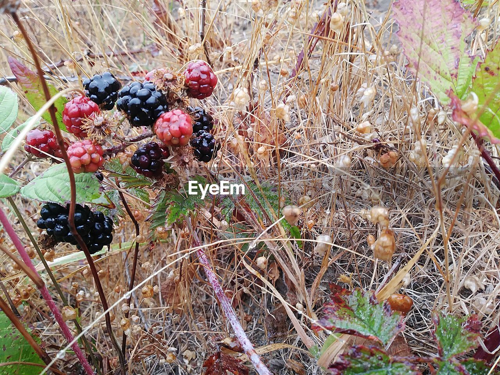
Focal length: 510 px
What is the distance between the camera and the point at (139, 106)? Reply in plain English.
0.187m from the camera.
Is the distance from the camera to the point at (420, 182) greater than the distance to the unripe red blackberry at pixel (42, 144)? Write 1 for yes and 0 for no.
1
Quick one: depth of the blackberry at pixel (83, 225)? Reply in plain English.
I'd estimate 0.205m.
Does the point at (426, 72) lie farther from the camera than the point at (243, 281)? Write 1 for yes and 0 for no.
0
